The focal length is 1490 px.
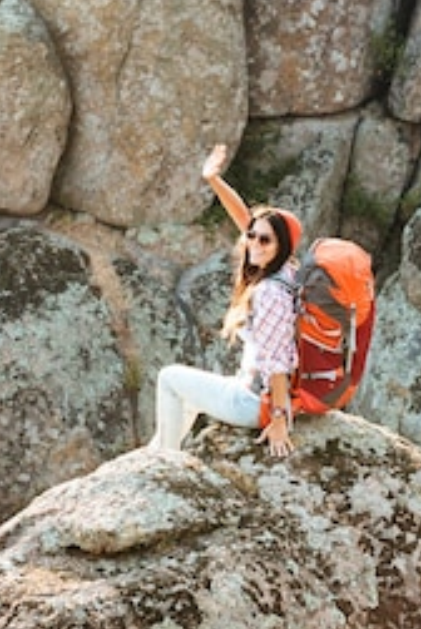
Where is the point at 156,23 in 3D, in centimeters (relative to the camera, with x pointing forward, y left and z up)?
(2190, 80, 432)

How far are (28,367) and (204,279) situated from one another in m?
2.95

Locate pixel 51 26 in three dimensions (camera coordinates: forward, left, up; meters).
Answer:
(22.31, 2.41, 4.37)

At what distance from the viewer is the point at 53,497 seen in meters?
8.20

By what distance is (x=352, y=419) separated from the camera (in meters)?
8.91

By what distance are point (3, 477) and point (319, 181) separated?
644cm

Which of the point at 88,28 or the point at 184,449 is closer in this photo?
the point at 184,449

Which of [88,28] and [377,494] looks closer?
[377,494]

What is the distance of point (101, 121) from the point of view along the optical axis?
22.2 metres

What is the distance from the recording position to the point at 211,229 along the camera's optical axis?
2240 centimetres

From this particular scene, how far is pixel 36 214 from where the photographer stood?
73.6ft

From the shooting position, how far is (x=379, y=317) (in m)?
22.0

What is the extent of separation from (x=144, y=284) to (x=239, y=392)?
43.3 ft

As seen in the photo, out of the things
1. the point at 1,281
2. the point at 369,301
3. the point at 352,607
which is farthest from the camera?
the point at 1,281

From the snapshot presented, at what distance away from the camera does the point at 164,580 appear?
24.3 ft

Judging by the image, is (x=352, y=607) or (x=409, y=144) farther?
(x=409, y=144)

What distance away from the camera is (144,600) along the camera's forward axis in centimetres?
730

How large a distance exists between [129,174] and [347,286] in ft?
43.6

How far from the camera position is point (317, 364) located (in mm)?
9060

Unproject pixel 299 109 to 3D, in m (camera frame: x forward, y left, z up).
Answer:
(22.64, -1.36, 3.14)

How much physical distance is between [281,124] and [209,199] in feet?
5.47

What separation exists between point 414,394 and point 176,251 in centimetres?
415

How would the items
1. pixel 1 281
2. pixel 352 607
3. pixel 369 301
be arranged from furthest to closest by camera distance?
pixel 1 281
pixel 369 301
pixel 352 607
